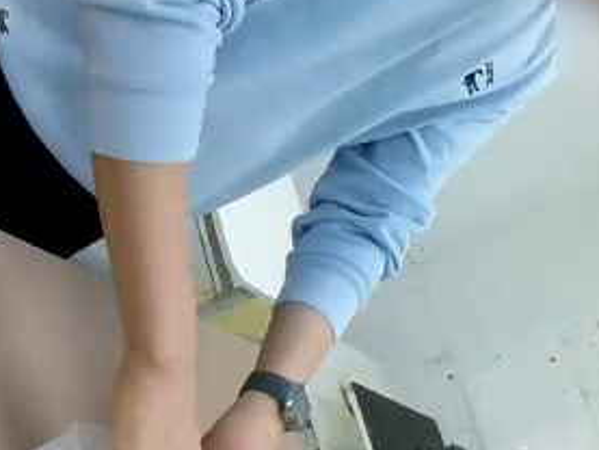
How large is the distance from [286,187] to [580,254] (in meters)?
1.95

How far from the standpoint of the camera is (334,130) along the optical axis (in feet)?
2.44

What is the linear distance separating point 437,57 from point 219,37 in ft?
0.80

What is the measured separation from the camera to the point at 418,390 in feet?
10.62

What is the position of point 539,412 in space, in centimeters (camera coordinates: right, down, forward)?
(97.8, 75.5, 302.5)

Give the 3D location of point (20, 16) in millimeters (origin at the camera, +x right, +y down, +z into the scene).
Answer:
(-245, -186, 646)

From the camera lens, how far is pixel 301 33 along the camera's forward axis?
2.125 ft

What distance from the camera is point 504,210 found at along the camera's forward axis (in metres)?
3.37

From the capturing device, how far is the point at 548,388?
10.008ft

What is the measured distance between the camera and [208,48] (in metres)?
0.52

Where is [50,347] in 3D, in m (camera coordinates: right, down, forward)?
(-0.230, 0.110, 0.693)

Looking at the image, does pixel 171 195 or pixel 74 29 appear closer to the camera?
pixel 171 195

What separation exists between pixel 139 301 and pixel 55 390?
201mm

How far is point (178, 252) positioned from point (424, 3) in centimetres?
30.0

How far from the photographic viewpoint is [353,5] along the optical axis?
2.084 ft

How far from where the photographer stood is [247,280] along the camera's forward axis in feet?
4.18

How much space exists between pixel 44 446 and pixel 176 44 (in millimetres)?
316

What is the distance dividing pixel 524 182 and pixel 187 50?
2.90 m

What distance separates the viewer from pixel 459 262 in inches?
133.96
